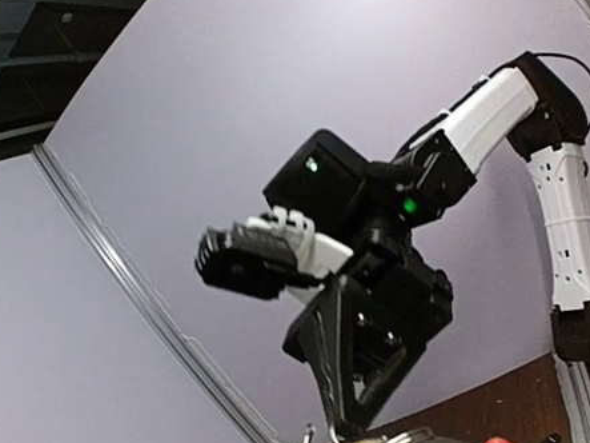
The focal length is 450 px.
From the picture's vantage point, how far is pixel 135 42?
795 mm

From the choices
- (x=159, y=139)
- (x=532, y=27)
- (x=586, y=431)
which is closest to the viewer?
(x=586, y=431)

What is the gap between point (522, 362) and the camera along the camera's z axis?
684mm

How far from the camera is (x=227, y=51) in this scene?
740 millimetres

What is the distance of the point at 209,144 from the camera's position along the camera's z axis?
2.646ft

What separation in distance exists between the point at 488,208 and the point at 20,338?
842 millimetres

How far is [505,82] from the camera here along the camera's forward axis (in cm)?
43.4

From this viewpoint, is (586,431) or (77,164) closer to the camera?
(586,431)

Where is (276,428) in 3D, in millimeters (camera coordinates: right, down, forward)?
(-44, 483, 971)

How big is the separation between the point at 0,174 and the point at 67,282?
0.300 meters

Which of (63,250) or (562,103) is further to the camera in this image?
(63,250)

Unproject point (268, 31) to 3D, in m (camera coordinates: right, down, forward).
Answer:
(-0.043, -0.317, 0.704)

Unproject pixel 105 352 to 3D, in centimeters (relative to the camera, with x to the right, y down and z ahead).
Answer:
(-39.1, 26.3, 83.8)

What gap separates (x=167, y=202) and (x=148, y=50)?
0.305m

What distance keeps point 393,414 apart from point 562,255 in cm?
50.1

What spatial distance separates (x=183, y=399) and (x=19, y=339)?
1.258ft

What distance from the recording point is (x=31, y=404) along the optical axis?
0.650 metres

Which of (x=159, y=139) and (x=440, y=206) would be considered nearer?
(x=440, y=206)

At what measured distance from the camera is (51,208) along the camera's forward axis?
0.928 meters

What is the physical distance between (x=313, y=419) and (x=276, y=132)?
61.7 cm

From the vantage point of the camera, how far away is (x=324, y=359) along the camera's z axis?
0.232m

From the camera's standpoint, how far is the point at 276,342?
2.938ft

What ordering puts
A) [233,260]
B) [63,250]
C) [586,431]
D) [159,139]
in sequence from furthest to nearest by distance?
[63,250] > [159,139] > [586,431] > [233,260]
